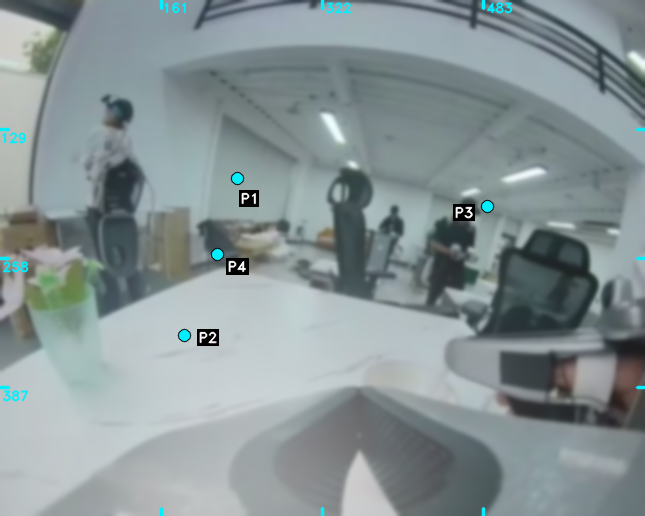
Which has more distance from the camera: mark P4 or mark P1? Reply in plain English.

Mark P1, it's more distant.

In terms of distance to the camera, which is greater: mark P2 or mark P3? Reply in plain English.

That would be mark P3.

